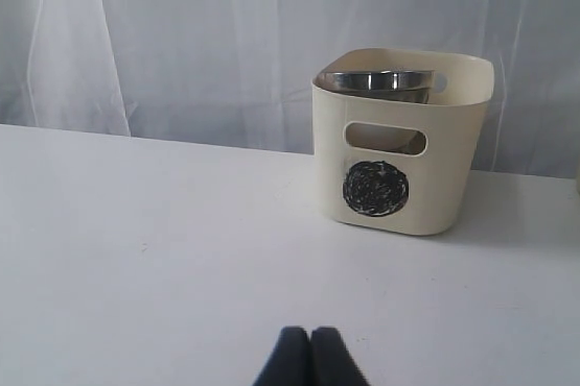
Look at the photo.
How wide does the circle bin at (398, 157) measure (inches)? That'd be about 7 inches.
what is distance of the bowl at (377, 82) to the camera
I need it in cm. It's roughly 69 centimeters from the lens.
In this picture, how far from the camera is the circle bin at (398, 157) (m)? Depth: 0.55 meters.
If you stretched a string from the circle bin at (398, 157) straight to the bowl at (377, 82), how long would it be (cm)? Roughly 18 centimeters.
